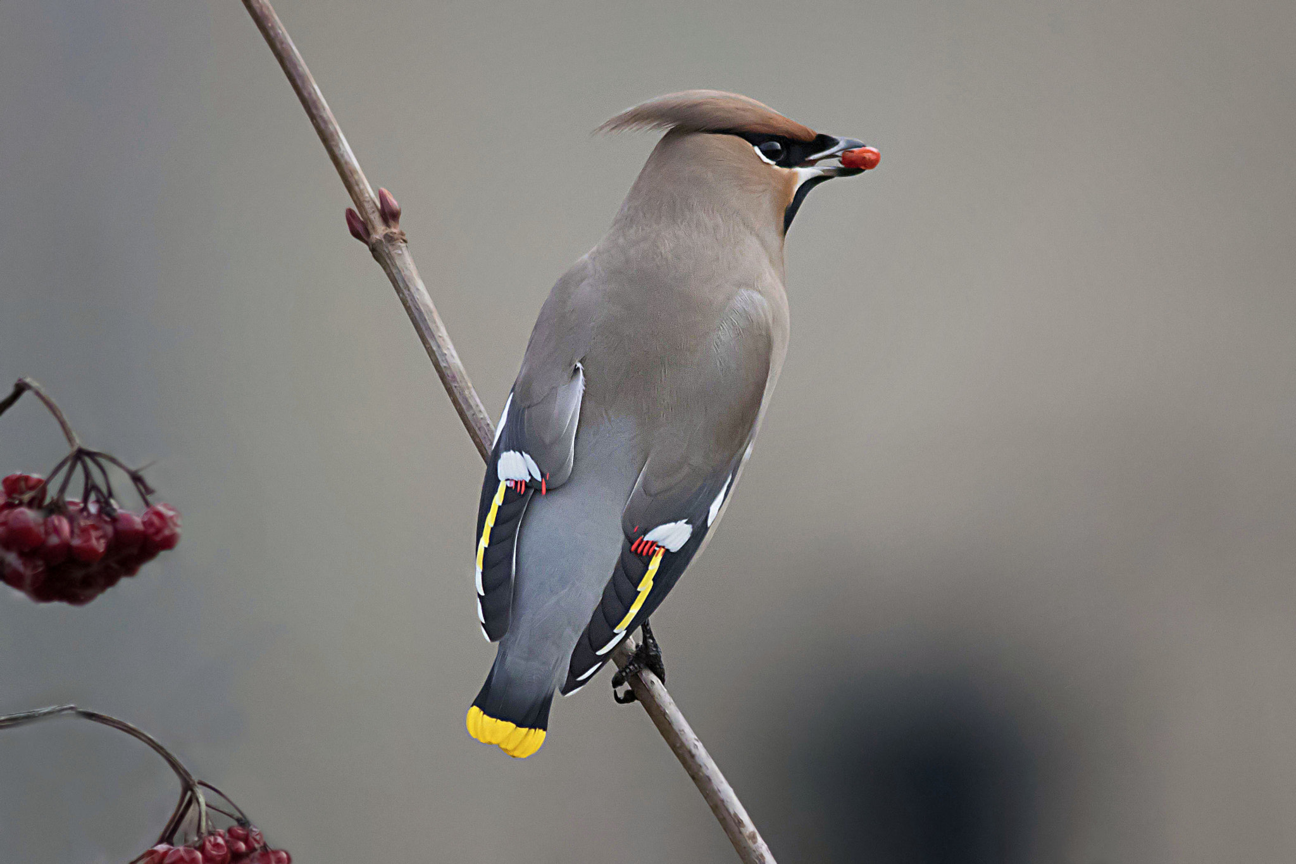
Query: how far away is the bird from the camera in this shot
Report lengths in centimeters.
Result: about 42.2 centimetres
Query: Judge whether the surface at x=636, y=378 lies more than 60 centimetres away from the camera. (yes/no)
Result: no
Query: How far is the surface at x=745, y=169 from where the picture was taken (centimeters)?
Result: about 43.7 centimetres
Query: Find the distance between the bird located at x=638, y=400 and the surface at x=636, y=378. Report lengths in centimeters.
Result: about 0.6 centimetres
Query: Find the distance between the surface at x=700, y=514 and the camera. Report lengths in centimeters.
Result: about 42.3 centimetres
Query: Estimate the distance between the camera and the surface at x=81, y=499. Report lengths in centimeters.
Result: about 38.3 centimetres
